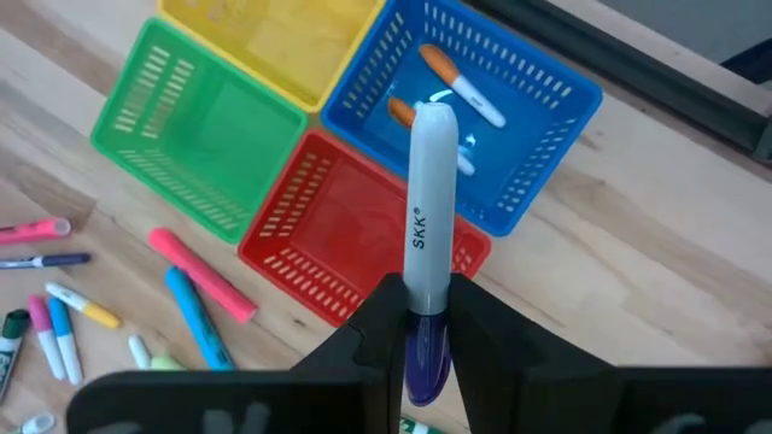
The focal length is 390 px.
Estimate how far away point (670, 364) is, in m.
0.295
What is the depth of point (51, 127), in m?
0.381
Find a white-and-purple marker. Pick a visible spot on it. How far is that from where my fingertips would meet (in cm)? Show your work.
Where the fingertips would meet: pixel (425, 285), depth ≈ 10.9 cm
White-and-purple marker: pixel (428, 242), depth ≈ 9.0 cm
Ahead = object depth − fingertip depth = 9.0 − 10.9 = -1.9 cm
Right of the fingertips ≈ -0.1 cm
Down from the fingertips ≈ -1.3 cm
Total distance = √(ahead² + right² + down²) = √((-1.9)² + (-0.1)² + (-1.3)²) = 2.3 cm
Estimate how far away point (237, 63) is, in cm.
28.2
